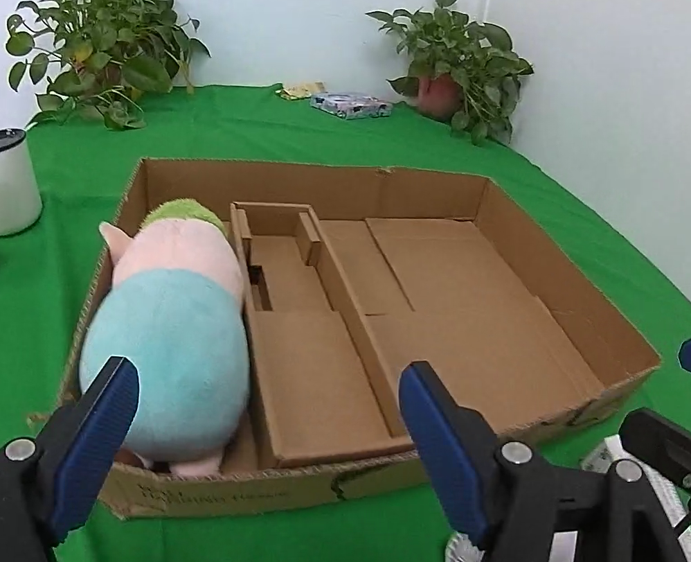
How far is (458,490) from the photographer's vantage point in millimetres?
79

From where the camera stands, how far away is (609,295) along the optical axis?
533 millimetres

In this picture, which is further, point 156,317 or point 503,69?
point 503,69

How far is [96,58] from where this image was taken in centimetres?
68.7

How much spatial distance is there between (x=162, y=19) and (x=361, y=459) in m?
1.046

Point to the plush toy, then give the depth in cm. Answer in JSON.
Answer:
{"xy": [170, 323], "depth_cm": 19.4}

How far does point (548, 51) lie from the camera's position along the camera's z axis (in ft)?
2.924

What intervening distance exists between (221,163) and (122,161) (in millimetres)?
265

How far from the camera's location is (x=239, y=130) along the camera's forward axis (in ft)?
2.523

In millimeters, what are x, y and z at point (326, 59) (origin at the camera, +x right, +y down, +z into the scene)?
(-35, -636, 1110)

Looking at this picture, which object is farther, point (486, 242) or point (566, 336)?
point (486, 242)

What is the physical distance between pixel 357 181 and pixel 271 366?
298 mm

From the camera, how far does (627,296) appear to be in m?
0.547

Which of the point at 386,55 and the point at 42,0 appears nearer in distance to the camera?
the point at 42,0

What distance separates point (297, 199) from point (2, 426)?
38.8 cm

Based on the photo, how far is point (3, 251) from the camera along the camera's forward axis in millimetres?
353

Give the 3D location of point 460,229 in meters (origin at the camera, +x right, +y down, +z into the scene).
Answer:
(0.157, -0.067, 0.561)

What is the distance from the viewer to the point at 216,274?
0.824 feet
